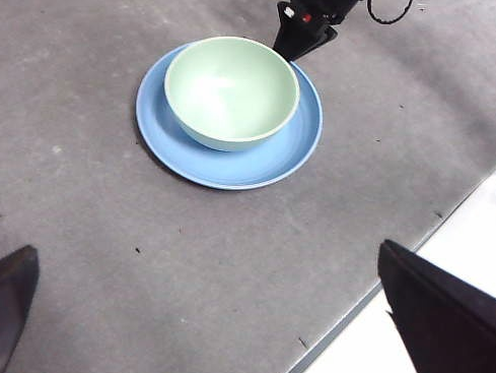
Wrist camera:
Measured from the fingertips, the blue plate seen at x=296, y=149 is 387 millimetres away.
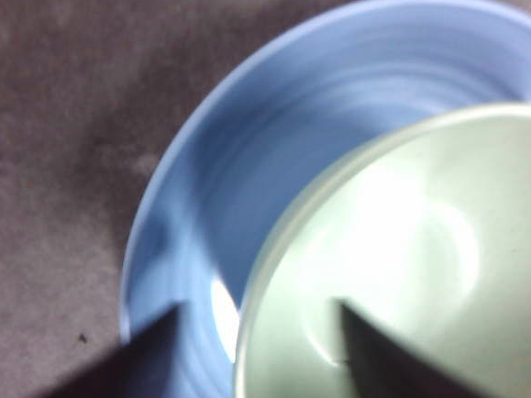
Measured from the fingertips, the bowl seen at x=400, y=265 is 67 millimetres away.
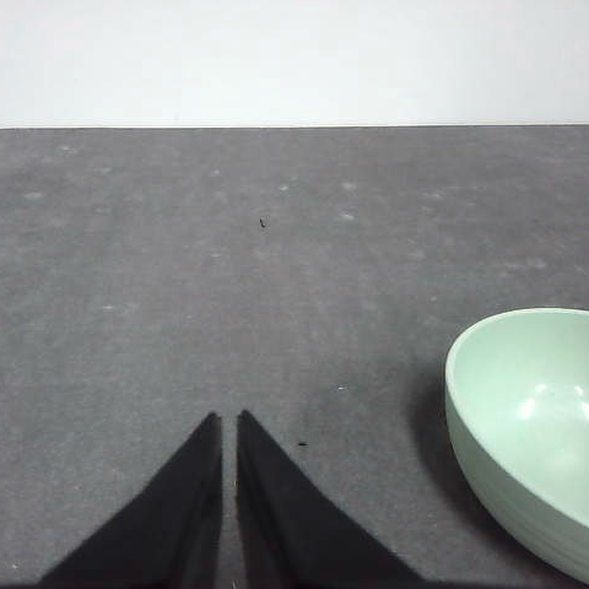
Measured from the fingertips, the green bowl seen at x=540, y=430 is 211 millimetres away.
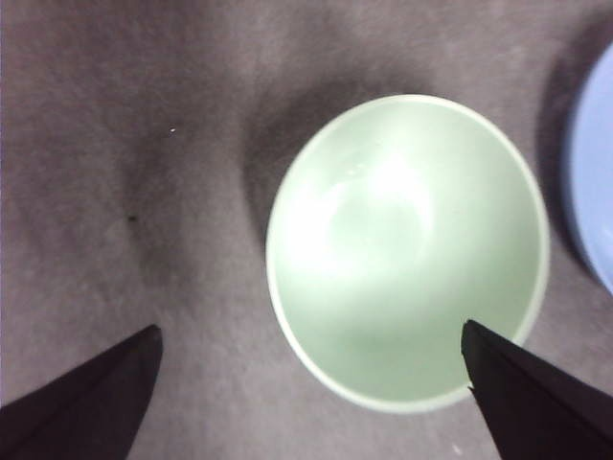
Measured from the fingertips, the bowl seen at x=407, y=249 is 131 millimetres away.
